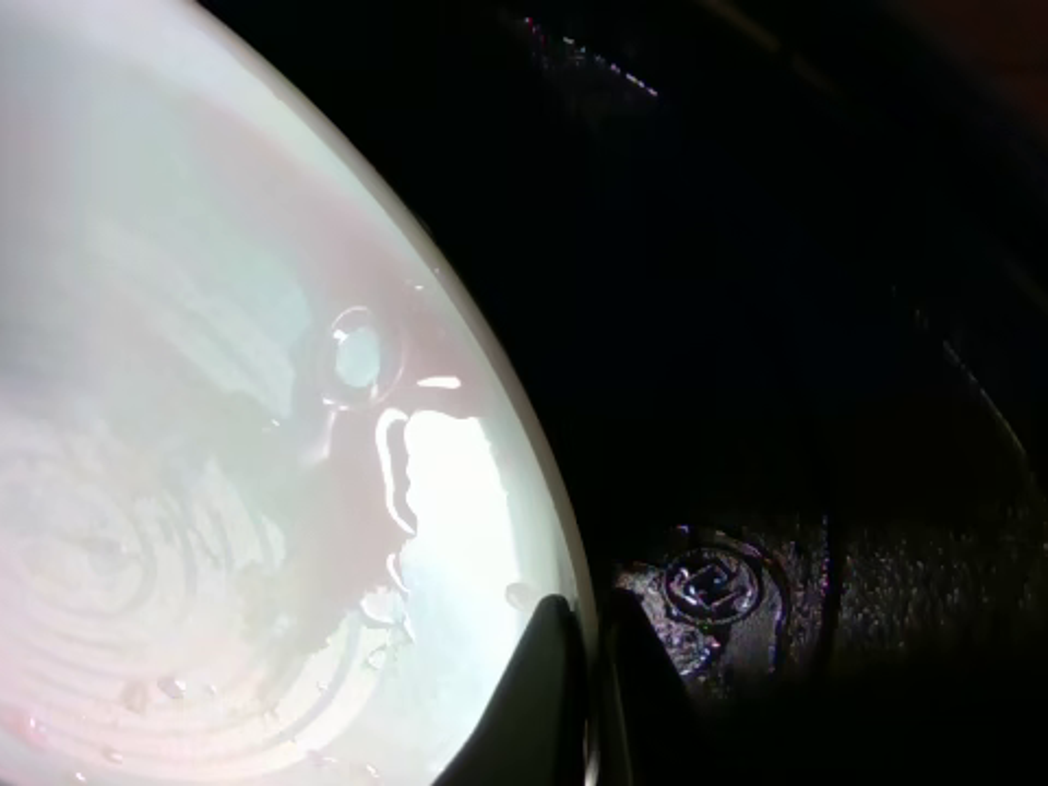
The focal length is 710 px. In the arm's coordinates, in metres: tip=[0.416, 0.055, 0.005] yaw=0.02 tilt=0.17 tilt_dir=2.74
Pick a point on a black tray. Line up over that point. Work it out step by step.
Black tray: pixel (719, 588)
Going straight down, the gripper lands at: (569, 647)
Offset right in the image: about 0.019 m
Offset up in the image: about 0.005 m
Image right, in the arm's axes = (cos(yaw), sin(yaw)) = (cos(0.02), sin(0.02)) = (1.000, 0.020)
Image up, in the arm's axes = (-sin(yaw), cos(yaw)) = (-0.020, 1.000)
Move = offset right * image right + offset up * image up = 0.019 * (1.000, 0.020) + 0.005 * (-0.020, 1.000) = (0.019, 0.005) m
Target = tip + move = (0.416, 0.055) + (0.019, 0.005) = (0.435, 0.060) m
Length of the move = sqrt(0.019^2 + 0.005^2) = 0.01965 m
Lined up already (within 0.02 m)? 0.01965 < 0.02, so yes
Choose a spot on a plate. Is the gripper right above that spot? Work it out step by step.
Plate: pixel (164, 439)
Going straight down, the gripper lands at: (569, 647)
Offset right in the image: about -0.063 m
Offset up in the image: about 0.022 m
Image right, in the arm's axes = (cos(yaw), sin(yaw)) = (cos(0.02), sin(0.02)) = (1.000, 0.020)
Image up, in the arm's axes = (-sin(yaw), cos(yaw)) = (-0.020, 1.000)
Move = offset right * image right + offset up * image up = -0.063 * (1.000, 0.020) + 0.022 * (-0.020, 1.000) = (-0.063, 0.021) m
Target = tip + move = (0.416, 0.055) + (-0.063, 0.021) = (0.353, 0.076) m
Length of the move = sqrt((-0.063)^2 + 0.021^2) = 0.066 m
Lined up (within 0.02 m)? 0.066 >= 0.02, so no
